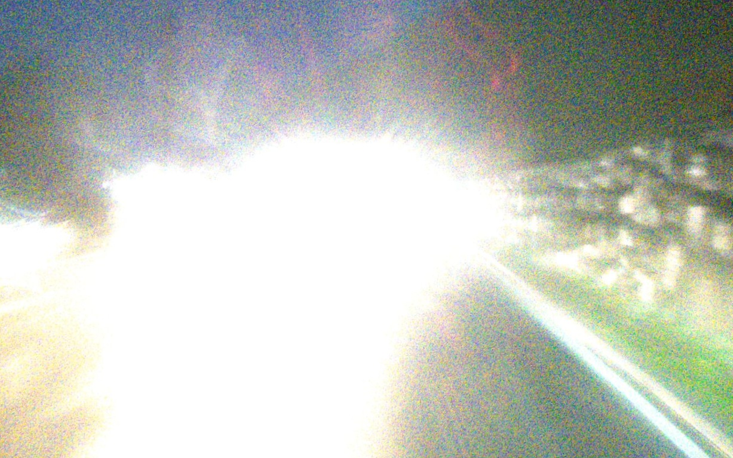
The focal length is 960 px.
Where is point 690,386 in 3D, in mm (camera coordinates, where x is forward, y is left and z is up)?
(7432, -2541, -1180)

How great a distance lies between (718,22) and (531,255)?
6916 millimetres

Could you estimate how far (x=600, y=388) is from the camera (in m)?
7.94

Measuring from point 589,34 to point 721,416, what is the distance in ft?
106

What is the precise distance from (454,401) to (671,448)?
5.86 ft

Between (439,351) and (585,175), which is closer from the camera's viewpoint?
(439,351)

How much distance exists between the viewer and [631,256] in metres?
13.4

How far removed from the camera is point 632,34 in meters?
32.2

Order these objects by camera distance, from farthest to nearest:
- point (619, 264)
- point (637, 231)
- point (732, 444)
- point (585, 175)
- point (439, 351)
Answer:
point (585, 175) > point (619, 264) > point (637, 231) > point (439, 351) > point (732, 444)

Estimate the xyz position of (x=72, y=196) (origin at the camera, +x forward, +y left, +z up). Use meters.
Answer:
(77.35, 22.78, 2.41)

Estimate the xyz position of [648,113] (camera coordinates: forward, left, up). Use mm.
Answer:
(29633, -8863, 3454)

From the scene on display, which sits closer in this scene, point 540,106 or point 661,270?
point 661,270

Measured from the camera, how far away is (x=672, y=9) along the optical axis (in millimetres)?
29644

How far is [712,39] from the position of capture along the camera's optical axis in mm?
21418

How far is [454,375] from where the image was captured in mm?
8536

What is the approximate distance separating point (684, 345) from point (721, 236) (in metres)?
1.26

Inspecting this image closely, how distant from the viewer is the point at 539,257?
2211 centimetres

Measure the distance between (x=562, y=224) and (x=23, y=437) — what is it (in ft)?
51.6

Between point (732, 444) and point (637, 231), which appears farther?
point (637, 231)

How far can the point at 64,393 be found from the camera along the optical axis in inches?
310

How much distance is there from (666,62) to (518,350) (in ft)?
71.0

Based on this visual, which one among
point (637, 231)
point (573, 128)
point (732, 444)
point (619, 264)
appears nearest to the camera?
point (732, 444)

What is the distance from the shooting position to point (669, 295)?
11.5 metres
